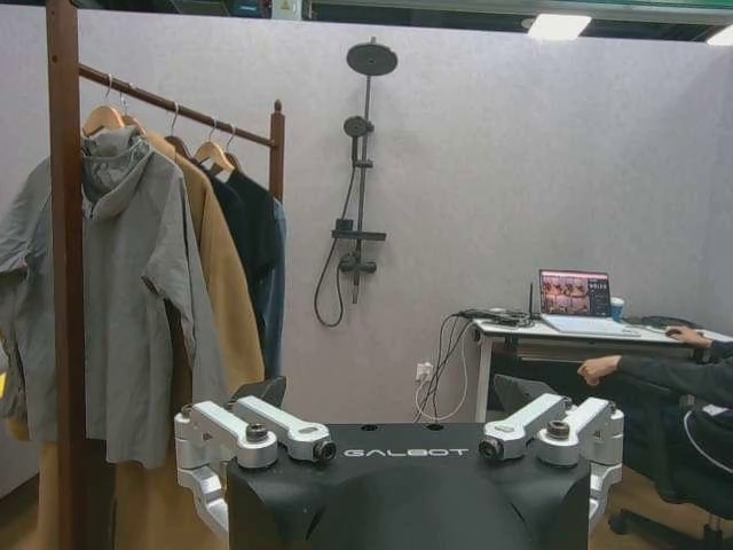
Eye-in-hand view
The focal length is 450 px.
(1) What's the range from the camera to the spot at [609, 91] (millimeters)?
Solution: 2300 mm or so.
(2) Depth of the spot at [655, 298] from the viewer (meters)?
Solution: Around 2.400 m.
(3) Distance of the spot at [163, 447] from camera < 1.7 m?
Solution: yep
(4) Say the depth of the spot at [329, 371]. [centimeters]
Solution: It's roughly 247.5 cm from the lens.
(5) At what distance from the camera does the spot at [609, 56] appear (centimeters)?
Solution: The spot at [609, 56] sits about 228.4 cm away.
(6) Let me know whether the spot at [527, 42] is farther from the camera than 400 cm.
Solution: nope
